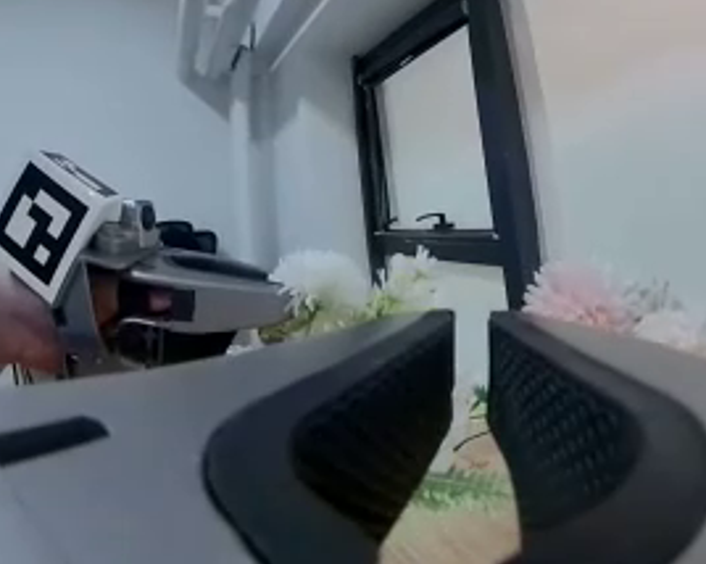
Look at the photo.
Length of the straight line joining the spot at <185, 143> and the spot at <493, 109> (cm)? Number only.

219

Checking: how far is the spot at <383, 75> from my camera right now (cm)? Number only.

160

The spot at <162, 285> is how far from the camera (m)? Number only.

0.26

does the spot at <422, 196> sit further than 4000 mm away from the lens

no

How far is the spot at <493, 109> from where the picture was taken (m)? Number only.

0.98

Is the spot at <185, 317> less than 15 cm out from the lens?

no

